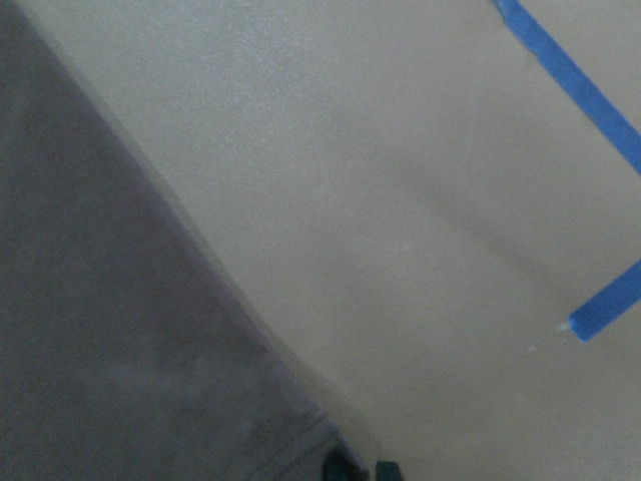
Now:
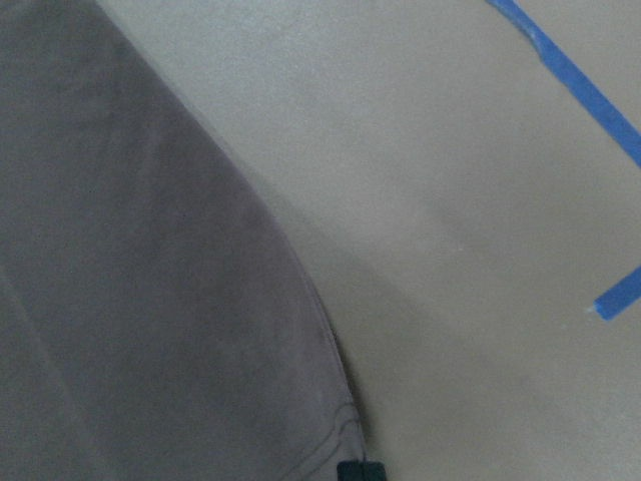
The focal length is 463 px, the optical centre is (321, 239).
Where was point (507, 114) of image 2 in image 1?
[464, 85]
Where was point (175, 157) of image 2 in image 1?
[47, 125]
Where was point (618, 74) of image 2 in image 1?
[594, 43]
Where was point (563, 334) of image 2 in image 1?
[531, 357]
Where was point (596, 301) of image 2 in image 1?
[572, 316]
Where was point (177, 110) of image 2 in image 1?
[55, 66]
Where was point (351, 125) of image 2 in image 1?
[273, 92]
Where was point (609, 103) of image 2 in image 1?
[584, 76]
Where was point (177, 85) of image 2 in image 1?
[57, 36]
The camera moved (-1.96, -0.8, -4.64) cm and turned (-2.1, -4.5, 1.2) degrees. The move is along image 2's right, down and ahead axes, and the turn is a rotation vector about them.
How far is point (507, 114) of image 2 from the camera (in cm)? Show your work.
In image 1: (464, 85)
Lens distortion: small
Without the rotation = (464, 85) rotated by (2.1, 4.5, -1.2) degrees = (504, 58)
Disparity in y = 58 − 114 = -56 px
Pixels from centre = 58 − 239 = -181 px
Depth = (focal length × move down − pixels from centre × move ahead) ÷ disparity = (463 × (-0.8) − (-181) × (-4.64)) ÷ (-56) = (-370.4 − 839.84) ÷ (-56) = -1210.24 ÷ (-56) = 21.6 cm
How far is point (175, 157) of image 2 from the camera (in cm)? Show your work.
In image 1: (47, 125)
Lens distortion: small
Without the rotation = (47, 125) rotated by (2.1, 4.5, -1.2) degrees = (89, 117)
Disparity in x = 89 − 175 = -86 px
Pixels from centre = 89 − 321 = -232 px
Depth = (focal length × move right − pixels from centre × move ahead) ÷ disparity = (463 × (-1.96) − (-232) × (-4.64)) ÷ (-86) = (-907.48 − 1076.48) ÷ (-86) = -1983.96 ÷ (-86) = 23.1 cm
